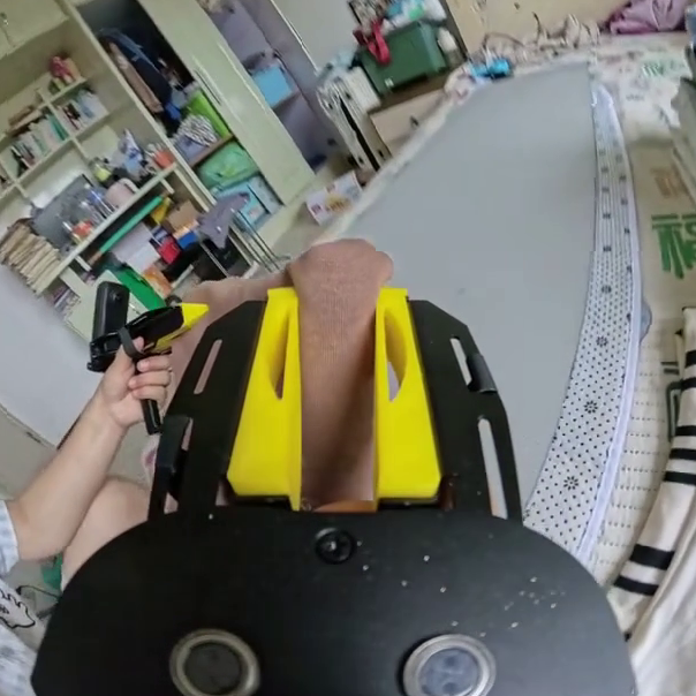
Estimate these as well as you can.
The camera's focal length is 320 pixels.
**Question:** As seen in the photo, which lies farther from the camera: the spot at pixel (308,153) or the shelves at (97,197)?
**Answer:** The spot at pixel (308,153)

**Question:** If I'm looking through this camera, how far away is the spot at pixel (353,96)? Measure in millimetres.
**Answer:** Roughly 1818 mm

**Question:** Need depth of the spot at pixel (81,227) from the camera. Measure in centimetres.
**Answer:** Roughly 174.9 cm

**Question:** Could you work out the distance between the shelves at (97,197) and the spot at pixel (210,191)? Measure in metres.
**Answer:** Roughly 0.911 m

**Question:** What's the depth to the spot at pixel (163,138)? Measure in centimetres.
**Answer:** Roughly 180.2 cm

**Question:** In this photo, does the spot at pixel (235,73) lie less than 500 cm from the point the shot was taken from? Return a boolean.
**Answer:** True

